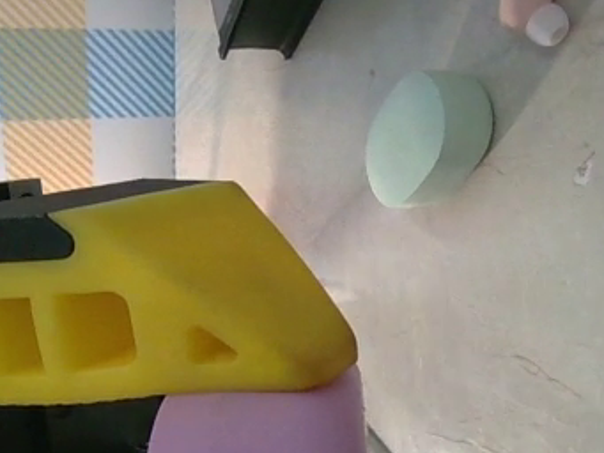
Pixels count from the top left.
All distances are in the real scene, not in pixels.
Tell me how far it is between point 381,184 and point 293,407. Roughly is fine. 21 centimeters
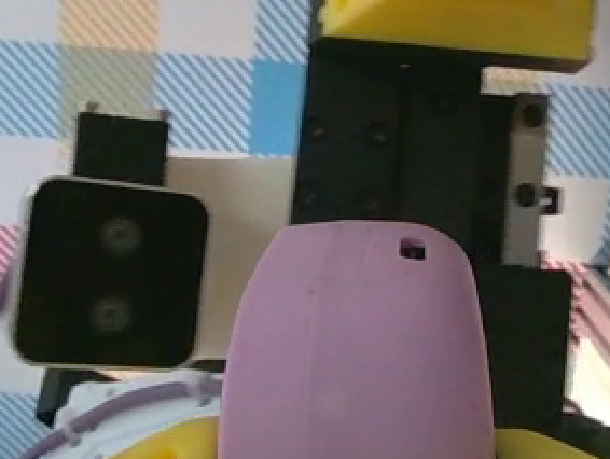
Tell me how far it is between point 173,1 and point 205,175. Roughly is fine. 58 centimeters
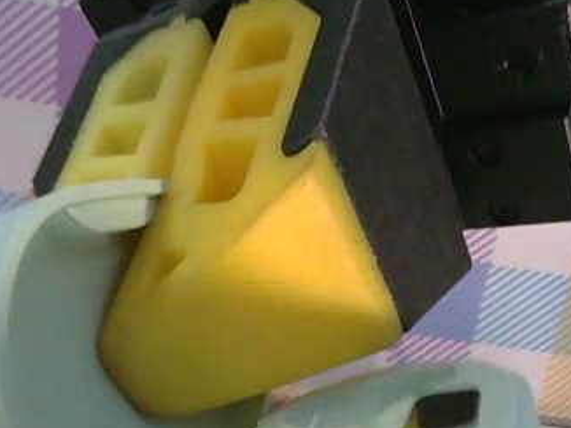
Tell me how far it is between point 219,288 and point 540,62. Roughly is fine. 7 centimeters
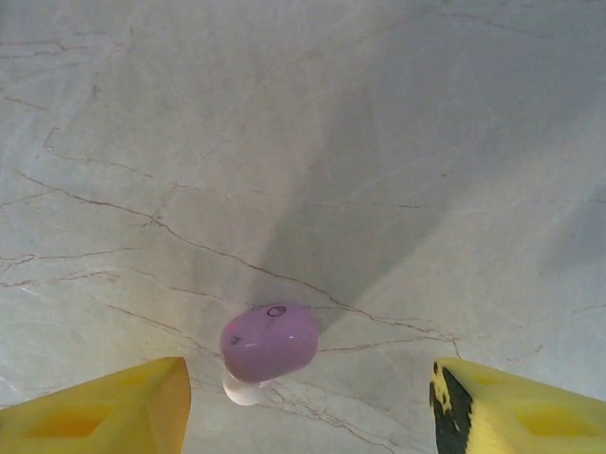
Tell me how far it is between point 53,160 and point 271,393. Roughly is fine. 7 centimeters
